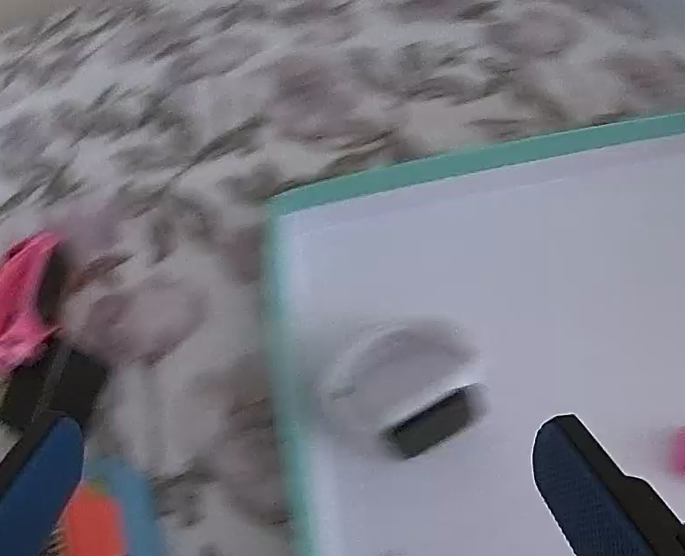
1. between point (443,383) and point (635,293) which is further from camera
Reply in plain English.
Point (635,293) is the farther one.
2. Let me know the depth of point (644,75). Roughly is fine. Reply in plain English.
The depth is 28 cm.
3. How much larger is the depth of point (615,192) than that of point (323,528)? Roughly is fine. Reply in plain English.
5 cm.
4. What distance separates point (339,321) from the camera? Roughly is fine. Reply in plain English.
Somewhere near 23 cm.
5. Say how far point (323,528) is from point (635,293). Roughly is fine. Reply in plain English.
Straight line: 16 cm.
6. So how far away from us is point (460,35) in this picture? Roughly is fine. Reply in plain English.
It's roughly 32 cm from the lens.
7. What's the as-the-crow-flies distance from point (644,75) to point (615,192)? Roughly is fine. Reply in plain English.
roughly 10 cm
